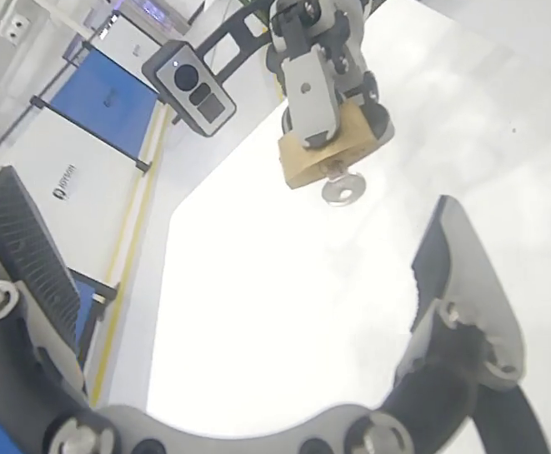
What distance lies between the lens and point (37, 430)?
6.2 centimetres

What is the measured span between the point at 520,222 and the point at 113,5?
17.419 feet

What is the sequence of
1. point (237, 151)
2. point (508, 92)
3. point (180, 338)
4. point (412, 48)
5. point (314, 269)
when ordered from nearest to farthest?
point (508, 92) → point (314, 269) → point (412, 48) → point (180, 338) → point (237, 151)

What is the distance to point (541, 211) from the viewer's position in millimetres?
295

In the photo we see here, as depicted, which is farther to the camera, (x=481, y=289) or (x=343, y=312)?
(x=343, y=312)

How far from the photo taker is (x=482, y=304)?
93 mm

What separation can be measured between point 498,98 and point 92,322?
2.569 metres

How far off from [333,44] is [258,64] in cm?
298.1

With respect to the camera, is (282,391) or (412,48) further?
(412,48)

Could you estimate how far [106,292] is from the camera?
2559 millimetres

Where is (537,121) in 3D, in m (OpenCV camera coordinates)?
(0.215, -0.086, 0.326)

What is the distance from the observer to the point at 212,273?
0.594m

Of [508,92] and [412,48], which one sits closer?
[508,92]

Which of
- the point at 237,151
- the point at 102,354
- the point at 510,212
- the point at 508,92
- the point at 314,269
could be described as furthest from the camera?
the point at 102,354

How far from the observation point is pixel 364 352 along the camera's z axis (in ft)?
1.149

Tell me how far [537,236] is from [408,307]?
109 mm

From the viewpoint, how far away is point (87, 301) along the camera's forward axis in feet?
8.131

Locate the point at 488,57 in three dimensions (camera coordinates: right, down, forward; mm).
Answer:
(217, -171, 396)

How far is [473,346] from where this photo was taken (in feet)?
0.265

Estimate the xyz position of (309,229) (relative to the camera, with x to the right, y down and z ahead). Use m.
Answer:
(0.040, 0.003, 0.479)

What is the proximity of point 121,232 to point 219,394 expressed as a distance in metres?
2.752

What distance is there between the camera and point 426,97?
0.437m

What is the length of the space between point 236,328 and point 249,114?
2.235 metres
